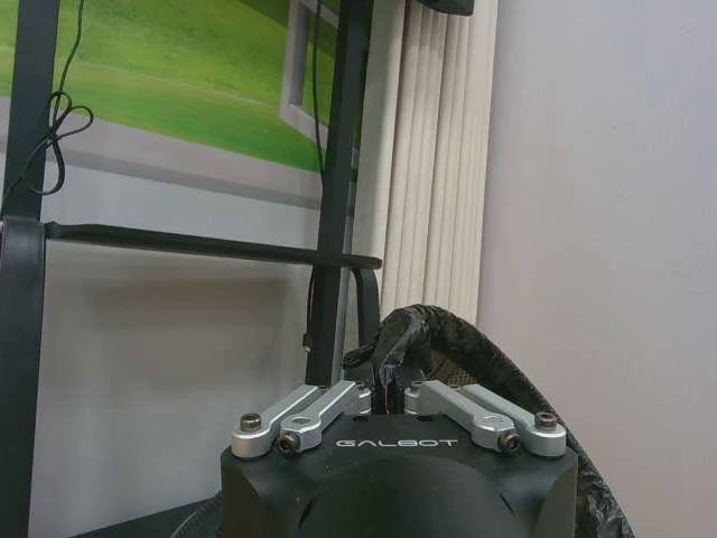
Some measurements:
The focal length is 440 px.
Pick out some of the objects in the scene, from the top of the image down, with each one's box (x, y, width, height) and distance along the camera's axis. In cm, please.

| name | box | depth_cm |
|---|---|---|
| black metal rack | [0, 0, 381, 538] | 49.5 |
| beige curtain | [353, 0, 144, 322] | 102.3 |
| green wall picture | [0, 0, 336, 170] | 84.6 |

